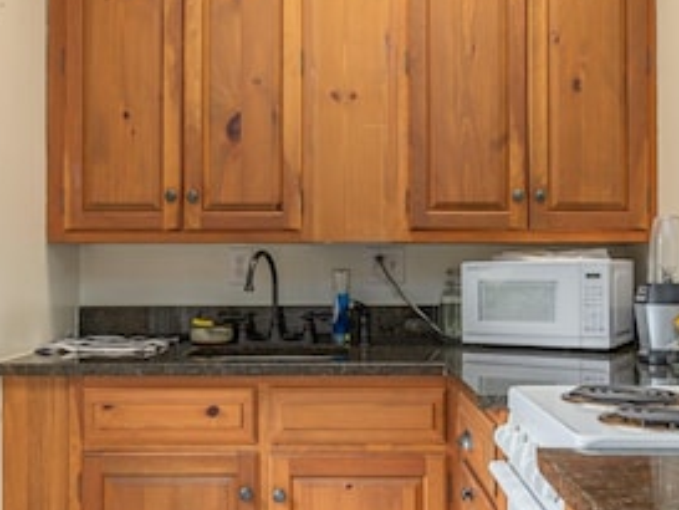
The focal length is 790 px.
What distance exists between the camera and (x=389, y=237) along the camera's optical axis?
246 centimetres

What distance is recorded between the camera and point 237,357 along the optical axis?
2319mm

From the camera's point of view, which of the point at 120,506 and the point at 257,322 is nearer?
the point at 120,506

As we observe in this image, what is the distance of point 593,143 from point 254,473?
56.8 inches

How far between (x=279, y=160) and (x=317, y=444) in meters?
0.89

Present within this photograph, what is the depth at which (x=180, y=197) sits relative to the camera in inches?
96.9

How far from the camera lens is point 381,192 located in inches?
97.0

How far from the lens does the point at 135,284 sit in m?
2.76

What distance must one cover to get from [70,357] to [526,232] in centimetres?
141

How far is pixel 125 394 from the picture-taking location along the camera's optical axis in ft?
6.85

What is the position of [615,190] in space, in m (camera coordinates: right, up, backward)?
(0.87, 0.20, -2.49)

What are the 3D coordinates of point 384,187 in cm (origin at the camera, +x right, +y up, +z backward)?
(14, 21, -246)

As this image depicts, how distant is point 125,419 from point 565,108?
5.28 ft

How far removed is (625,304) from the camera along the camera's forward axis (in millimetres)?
2365

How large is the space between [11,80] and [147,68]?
1.43 ft

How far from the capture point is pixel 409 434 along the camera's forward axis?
2079 mm

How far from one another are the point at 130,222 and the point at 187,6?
70cm

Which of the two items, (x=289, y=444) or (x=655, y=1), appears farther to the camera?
(x=655, y=1)

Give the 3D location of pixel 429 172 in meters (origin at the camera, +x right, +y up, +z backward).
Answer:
(0.28, 0.26, -2.46)

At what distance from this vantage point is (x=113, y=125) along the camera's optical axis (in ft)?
8.09
